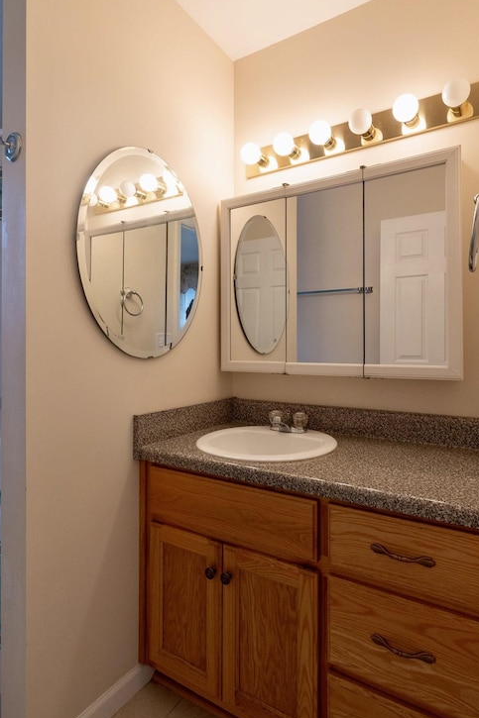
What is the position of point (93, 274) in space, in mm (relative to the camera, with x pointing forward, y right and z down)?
(1329, -451, -266)

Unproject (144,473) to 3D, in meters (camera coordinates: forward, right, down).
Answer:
(1.50, -0.33, 0.40)

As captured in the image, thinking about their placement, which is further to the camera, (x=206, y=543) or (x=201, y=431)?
(x=201, y=431)

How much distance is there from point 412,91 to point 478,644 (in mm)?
1699

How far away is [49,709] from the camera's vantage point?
4.06 ft

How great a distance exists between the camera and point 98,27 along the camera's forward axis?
1312 millimetres

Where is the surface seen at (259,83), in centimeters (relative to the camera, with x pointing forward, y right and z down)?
(186, 9, -126)

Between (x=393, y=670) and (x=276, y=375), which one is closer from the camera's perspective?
(x=393, y=670)

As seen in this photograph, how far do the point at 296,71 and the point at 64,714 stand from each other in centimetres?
242

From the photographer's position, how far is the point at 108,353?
1389 millimetres

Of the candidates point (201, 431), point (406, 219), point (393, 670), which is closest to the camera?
point (393, 670)

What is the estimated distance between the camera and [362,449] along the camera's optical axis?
140 centimetres

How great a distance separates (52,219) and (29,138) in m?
0.21

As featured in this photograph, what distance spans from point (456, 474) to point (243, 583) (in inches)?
26.9

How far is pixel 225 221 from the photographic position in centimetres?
184

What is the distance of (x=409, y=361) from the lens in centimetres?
143

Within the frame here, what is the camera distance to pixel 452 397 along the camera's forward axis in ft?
4.64

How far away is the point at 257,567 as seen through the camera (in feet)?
4.03

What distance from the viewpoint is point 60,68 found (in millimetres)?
1205

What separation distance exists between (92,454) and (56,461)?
0.40 ft

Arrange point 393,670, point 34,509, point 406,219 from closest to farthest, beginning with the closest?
point 393,670 < point 34,509 < point 406,219

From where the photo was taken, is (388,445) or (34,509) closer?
(34,509)

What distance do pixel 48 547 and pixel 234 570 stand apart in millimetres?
532
